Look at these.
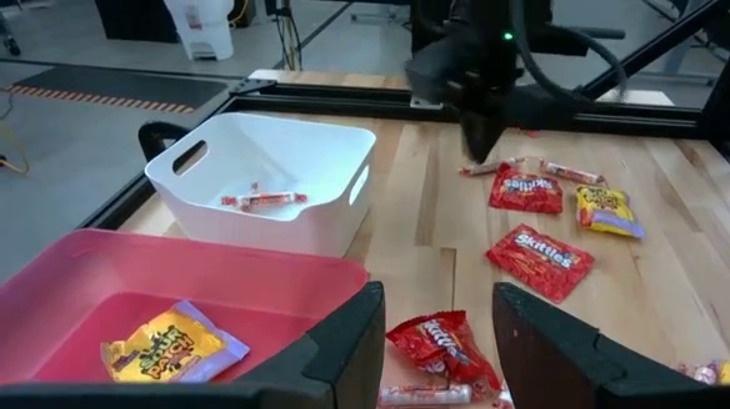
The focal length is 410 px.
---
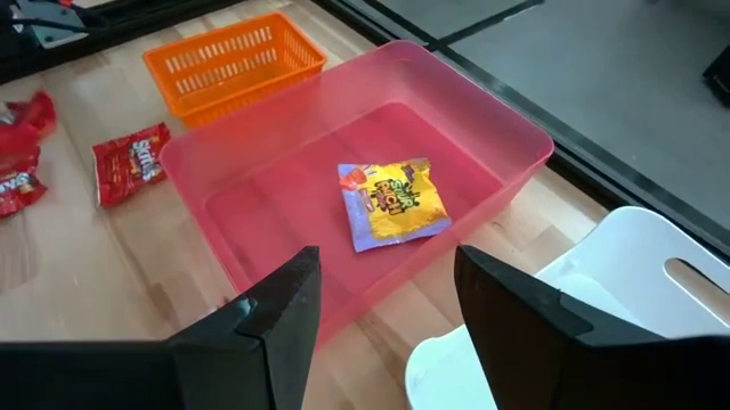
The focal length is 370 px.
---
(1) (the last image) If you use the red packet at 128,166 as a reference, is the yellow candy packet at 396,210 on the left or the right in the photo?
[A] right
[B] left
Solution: [A]
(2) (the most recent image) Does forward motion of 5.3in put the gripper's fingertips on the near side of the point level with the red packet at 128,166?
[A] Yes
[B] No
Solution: [A]
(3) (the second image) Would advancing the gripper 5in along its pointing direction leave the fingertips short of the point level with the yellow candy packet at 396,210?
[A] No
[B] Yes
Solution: [B]
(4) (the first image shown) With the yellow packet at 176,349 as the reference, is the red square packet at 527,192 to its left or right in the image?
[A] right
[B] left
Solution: [A]
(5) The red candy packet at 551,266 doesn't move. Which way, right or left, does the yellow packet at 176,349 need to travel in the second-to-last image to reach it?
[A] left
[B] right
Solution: [B]
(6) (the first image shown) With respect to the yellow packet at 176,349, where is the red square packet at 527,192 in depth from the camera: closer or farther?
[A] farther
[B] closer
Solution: [A]
